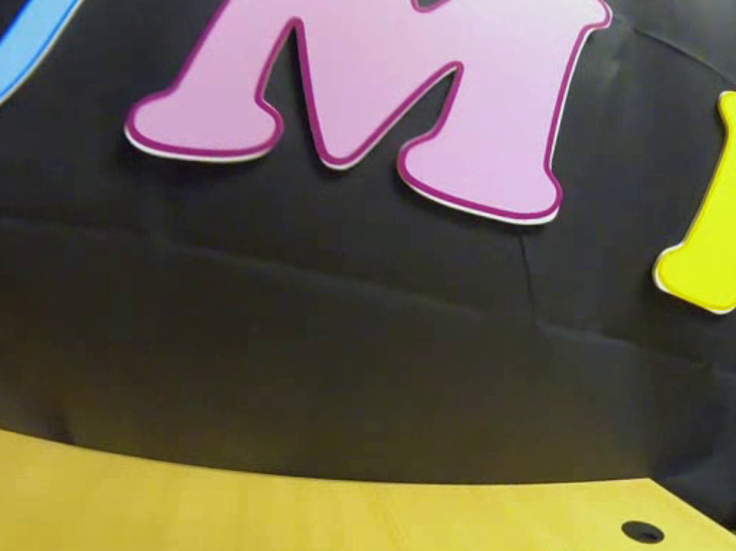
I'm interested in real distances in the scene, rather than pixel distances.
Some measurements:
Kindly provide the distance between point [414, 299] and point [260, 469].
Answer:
24.9 centimetres
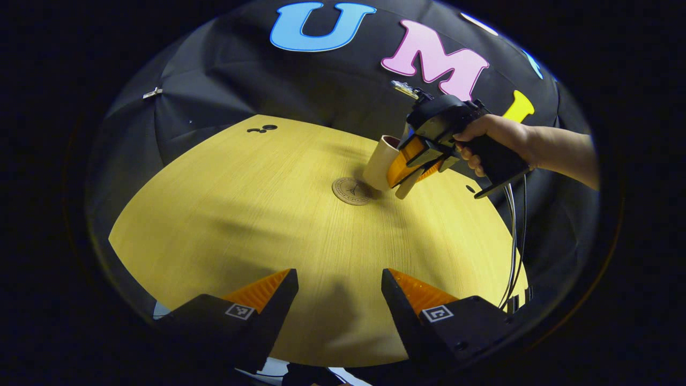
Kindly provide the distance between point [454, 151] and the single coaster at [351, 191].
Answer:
23.1 centimetres
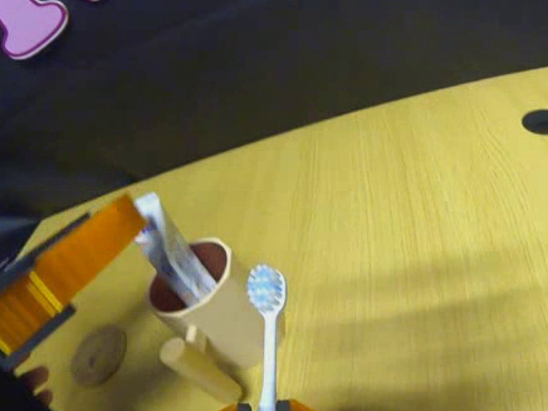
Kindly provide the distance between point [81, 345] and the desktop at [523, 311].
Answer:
47.3 centimetres
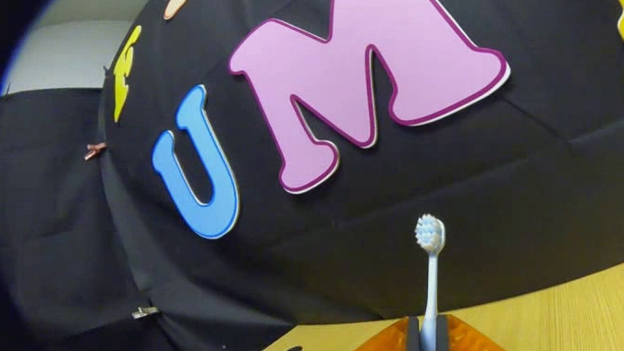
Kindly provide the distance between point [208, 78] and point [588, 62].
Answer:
60.3 centimetres
